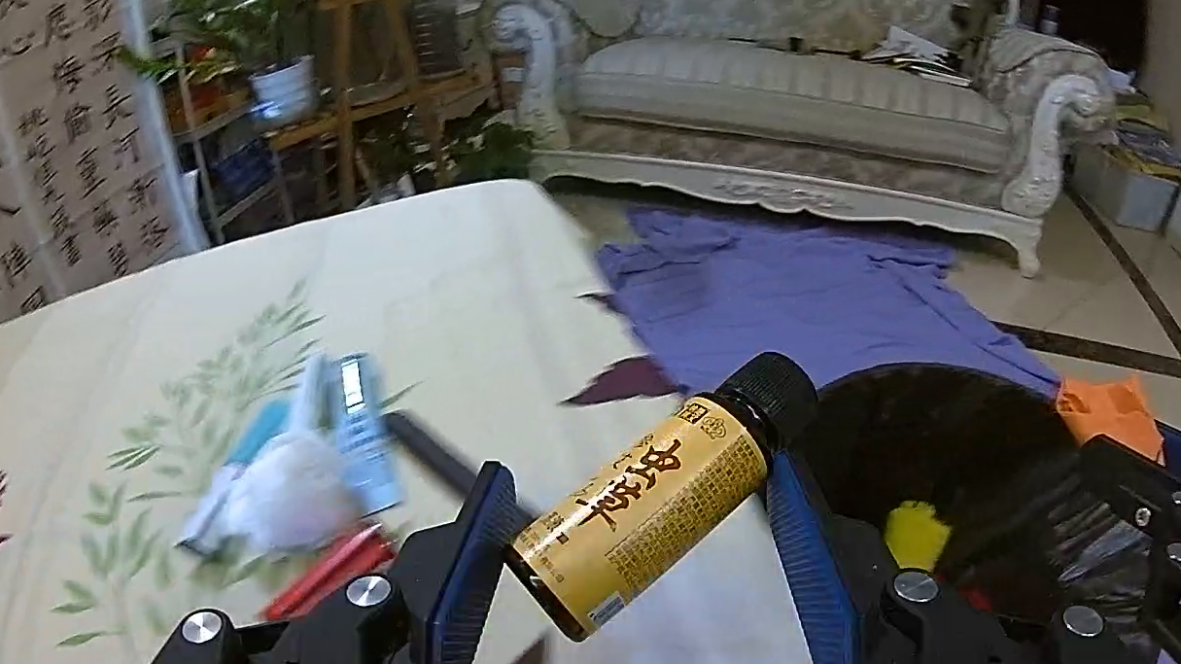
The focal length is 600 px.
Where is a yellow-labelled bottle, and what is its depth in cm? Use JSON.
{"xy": [618, 530], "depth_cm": 9.9}
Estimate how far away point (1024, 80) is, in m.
1.310
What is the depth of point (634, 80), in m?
1.564
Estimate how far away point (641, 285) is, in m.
1.459
